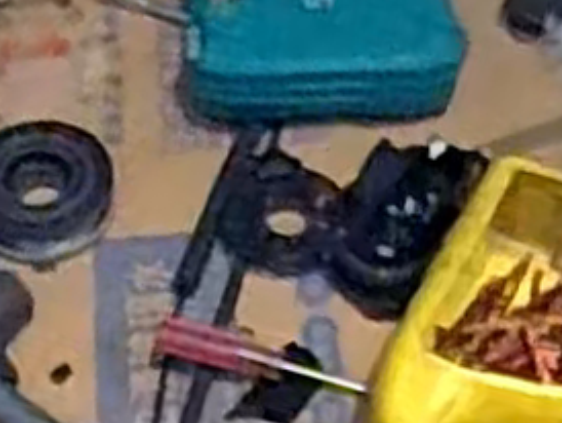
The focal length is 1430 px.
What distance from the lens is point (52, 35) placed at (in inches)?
45.63

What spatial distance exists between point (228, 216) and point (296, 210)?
4.8 centimetres

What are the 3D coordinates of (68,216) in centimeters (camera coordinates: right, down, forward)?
(-15.1, 0.4, 102.1)

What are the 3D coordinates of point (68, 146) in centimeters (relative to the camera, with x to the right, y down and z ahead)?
(-15.2, -4.6, 103.2)

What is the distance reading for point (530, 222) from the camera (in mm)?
929

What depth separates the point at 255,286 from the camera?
98.8cm

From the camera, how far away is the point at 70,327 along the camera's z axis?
0.968 metres

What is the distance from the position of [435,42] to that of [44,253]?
33.2 centimetres

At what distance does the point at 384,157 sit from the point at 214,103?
0.507 ft

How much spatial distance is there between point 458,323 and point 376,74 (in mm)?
218

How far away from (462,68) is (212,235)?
9.93 inches

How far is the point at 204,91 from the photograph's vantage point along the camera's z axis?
109.1 cm

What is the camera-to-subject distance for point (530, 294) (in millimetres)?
966

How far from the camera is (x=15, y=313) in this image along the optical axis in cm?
95.8

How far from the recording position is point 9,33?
115.7 cm

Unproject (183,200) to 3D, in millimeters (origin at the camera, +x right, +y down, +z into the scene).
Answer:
(-70, -8, 1034)

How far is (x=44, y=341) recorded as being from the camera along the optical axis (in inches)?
37.53

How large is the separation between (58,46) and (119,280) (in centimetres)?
25.1
